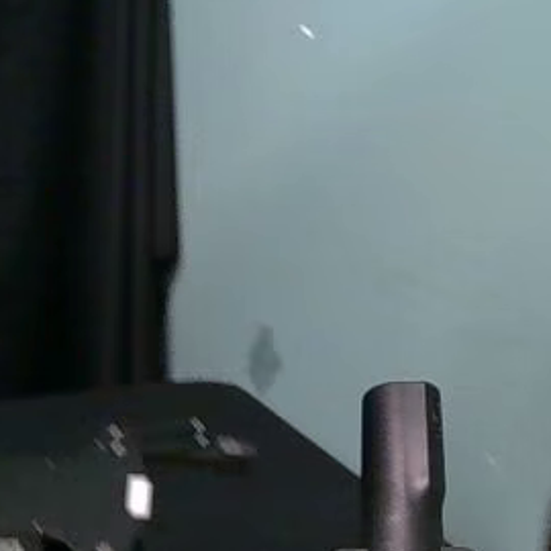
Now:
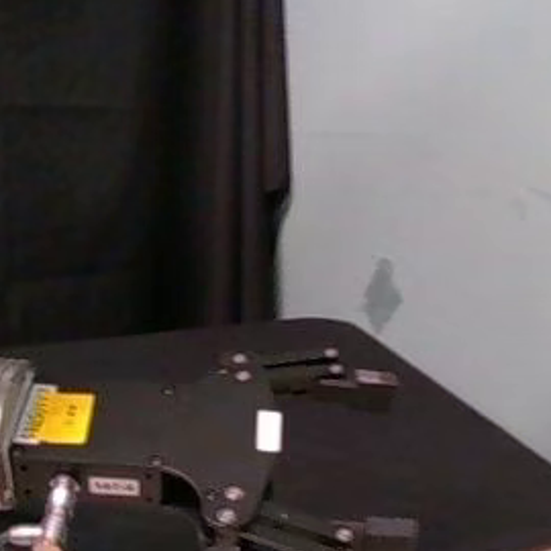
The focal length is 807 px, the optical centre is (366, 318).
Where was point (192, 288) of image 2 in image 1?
[83, 350]
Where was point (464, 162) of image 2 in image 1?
[334, 241]
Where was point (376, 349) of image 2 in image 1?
[256, 412]
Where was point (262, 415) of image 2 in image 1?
[132, 481]
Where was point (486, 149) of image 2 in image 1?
[353, 232]
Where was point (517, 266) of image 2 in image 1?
[380, 337]
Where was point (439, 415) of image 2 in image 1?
[312, 472]
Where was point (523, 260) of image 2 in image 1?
[385, 331]
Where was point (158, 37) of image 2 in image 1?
[52, 112]
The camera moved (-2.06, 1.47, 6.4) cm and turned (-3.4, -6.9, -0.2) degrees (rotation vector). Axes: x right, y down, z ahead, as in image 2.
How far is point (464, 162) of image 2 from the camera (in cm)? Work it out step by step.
In image 1: (334, 241)
Lens distortion: small
Without the rotation = (334, 241) rotated by (3.4, 6.9, 0.2) degrees = (432, 192)
Shift in x = 432 - 464 = -32 px
Pixels from centre = 432 - 366 = 66 px
Depth = (focal length * move right - pixels from centre * move ahead) / shift = (807 * (-2.06) - 66 * 6.4) / (-32) = (-1662.42 - 422.4) / (-32) = -2084.82 / (-32) = 65.2 cm
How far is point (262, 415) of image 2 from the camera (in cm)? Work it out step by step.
In image 1: (132, 481)
Lens distortion: small
Without the rotation = (132, 481) rotated by (3.4, 6.9, 0.2) degrees = (236, 427)
Shift in x = 236 - 262 = -26 px
Pixels from centre = 236 - 366 = -130 px
Depth = (focal length * move right - pixels from centre * move ahead) / shift = (807 * (-2.06) - (-130) * 6.4) / (-26) = (-1662.42 - (-832)) / (-26) = -830.42 / (-26) = 31.9 cm
